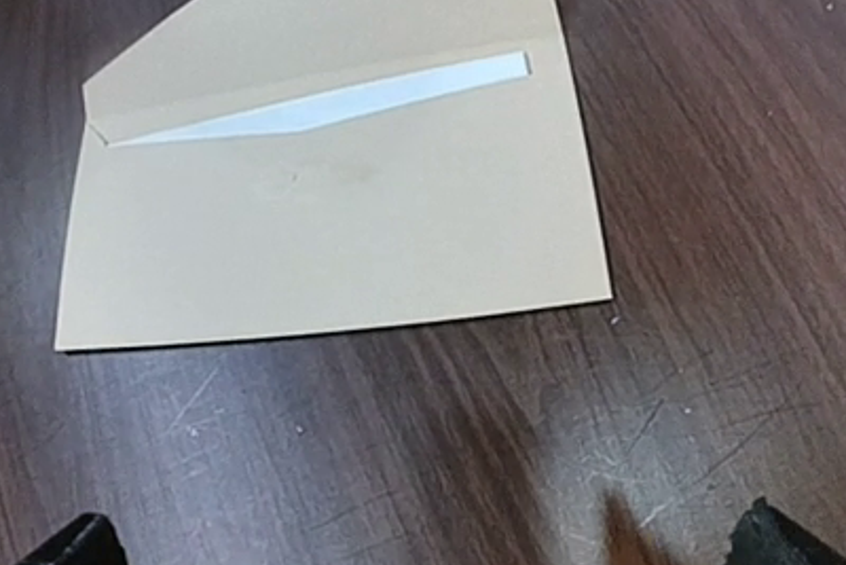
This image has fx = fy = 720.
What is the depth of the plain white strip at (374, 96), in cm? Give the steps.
Real span ≈ 14.5 cm
Endpoints: (190, 141), (527, 60)
Span in the image = √((527 − 190)² + (141 − 60)²) = 347 px
Distance from the camera = focal length × real span ÷ span in the image = 720 × 14.5 ÷ 347 = 30.1 cm
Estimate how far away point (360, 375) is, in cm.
24.3
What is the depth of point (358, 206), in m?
0.269
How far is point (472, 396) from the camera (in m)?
0.233
